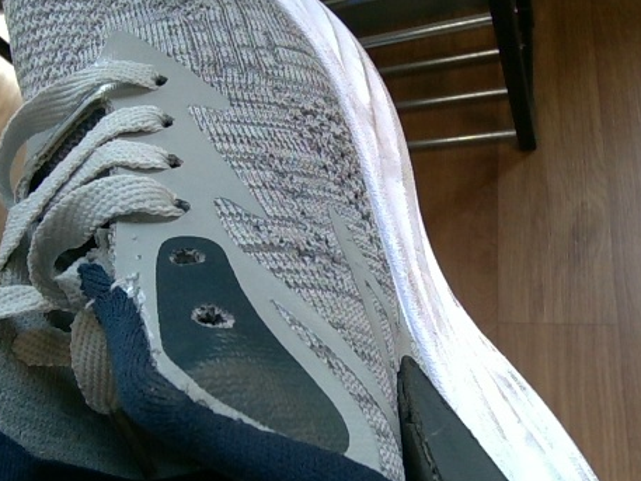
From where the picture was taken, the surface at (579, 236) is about 566 mm away.
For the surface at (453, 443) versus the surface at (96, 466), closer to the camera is the surface at (453, 443).
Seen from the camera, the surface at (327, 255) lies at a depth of 94 mm.
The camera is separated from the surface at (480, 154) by 653 mm.
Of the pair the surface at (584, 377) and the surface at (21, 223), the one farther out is the surface at (584, 377).
